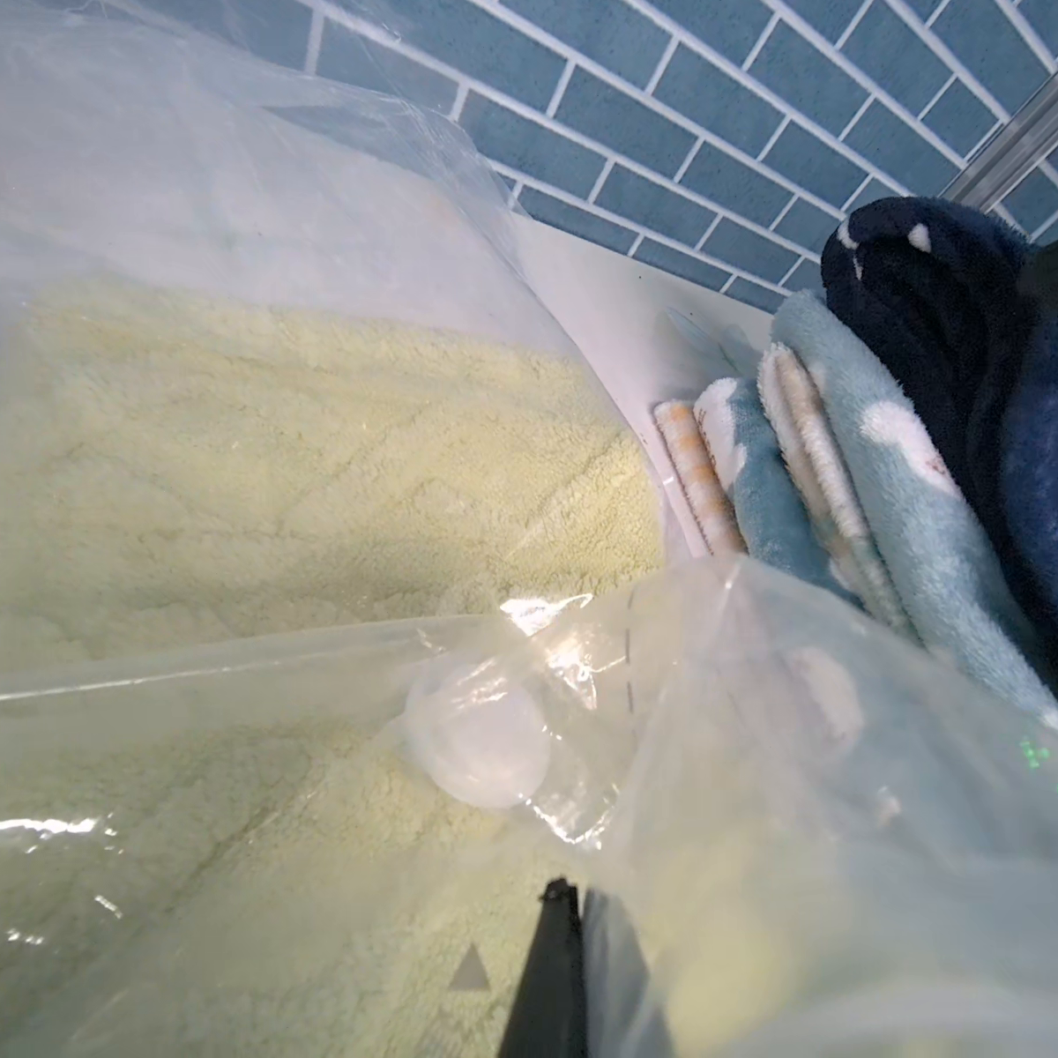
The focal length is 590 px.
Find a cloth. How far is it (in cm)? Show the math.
Position in the image: (936, 553)
Edge pixels: (798, 293), (1014, 704)
Span in pixels = √((1014 − 798)² + (704 − 293)²) = 464 px
Actual span ≈ 22.0 cm
Distance from the camera = focal length × actual span ÷ span in pixels = 590 × 22.0 ÷ 464 = 28.0 cm
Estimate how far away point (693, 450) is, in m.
0.369
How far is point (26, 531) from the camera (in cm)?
16.0
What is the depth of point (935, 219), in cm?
26.3
